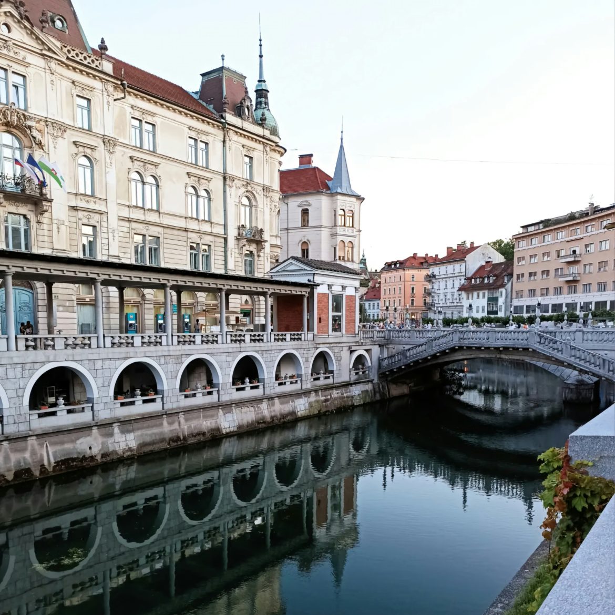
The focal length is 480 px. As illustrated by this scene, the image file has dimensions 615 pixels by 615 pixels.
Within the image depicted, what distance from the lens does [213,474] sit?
22344 millimetres

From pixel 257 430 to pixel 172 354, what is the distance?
7445 millimetres

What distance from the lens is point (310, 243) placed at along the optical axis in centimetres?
5275

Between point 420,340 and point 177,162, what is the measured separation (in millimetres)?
24013

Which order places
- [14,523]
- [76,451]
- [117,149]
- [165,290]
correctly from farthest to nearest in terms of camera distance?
[117,149] > [165,290] > [76,451] > [14,523]

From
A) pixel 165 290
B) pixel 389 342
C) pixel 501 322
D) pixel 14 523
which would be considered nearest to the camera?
pixel 14 523

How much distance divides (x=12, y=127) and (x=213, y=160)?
49.2ft

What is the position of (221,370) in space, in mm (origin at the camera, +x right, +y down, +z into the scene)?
(-5085, 3717, 28234)

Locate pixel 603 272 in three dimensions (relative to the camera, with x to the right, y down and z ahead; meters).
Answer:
(35.09, -4.21, 56.62)

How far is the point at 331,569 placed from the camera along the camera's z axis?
14961 mm

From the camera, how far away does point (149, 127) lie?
112ft

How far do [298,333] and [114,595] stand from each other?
74.0ft

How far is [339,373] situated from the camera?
124 ft

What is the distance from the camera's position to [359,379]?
39.5 meters

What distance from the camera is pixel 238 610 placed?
12836 mm

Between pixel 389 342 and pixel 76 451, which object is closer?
pixel 76 451

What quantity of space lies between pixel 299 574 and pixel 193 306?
2533cm

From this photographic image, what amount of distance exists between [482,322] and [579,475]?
50.0 metres

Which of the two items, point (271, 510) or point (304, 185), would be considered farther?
point (304, 185)

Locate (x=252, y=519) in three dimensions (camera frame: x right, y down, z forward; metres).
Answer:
(-2.17, 8.29, 18.70)

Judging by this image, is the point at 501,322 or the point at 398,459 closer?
the point at 398,459

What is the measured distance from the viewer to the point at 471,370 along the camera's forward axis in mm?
66000

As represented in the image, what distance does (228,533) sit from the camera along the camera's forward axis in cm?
1736
